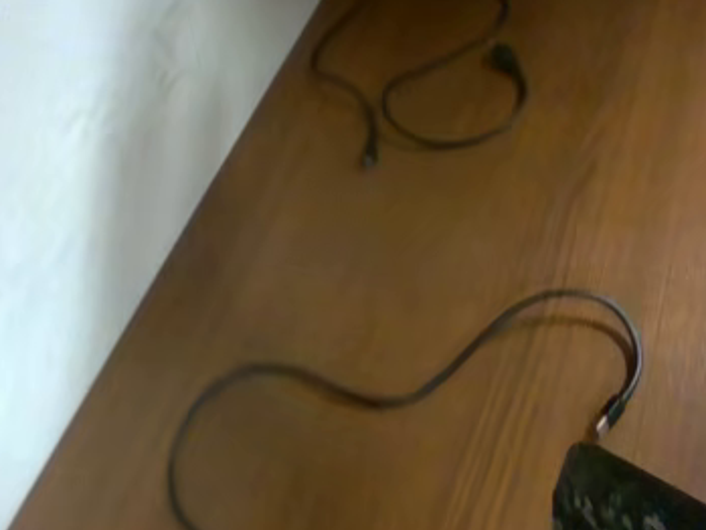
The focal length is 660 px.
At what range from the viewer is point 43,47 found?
0.562 metres

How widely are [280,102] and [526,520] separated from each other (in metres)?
0.589

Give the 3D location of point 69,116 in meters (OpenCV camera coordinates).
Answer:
(-0.275, -0.145, 0.601)

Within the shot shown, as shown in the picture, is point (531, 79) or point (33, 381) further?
point (531, 79)

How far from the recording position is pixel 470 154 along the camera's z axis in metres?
0.704

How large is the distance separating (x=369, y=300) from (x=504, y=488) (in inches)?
8.16

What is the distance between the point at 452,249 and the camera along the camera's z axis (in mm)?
639

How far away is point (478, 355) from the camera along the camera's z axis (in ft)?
1.864

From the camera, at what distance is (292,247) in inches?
27.62

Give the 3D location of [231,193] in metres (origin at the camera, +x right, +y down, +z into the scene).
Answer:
(-0.149, -0.088, 0.787)

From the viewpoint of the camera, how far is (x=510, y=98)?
0.736 m

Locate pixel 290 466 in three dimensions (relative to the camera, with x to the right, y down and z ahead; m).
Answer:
(-0.054, 0.169, 0.556)

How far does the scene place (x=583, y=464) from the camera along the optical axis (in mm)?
98

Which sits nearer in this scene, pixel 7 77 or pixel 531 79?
pixel 7 77

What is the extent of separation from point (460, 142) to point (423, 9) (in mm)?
269

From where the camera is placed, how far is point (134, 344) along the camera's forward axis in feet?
2.259

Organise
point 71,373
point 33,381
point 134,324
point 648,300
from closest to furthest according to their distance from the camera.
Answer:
point 648,300 → point 33,381 → point 71,373 → point 134,324

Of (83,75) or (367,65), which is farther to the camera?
(367,65)

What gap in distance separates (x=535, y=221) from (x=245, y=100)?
1.366ft

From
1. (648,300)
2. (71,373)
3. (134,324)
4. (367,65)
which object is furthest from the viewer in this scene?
(367,65)

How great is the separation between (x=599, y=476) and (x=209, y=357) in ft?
1.924

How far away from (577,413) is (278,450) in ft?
0.785

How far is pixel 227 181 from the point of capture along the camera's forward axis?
31.61 inches
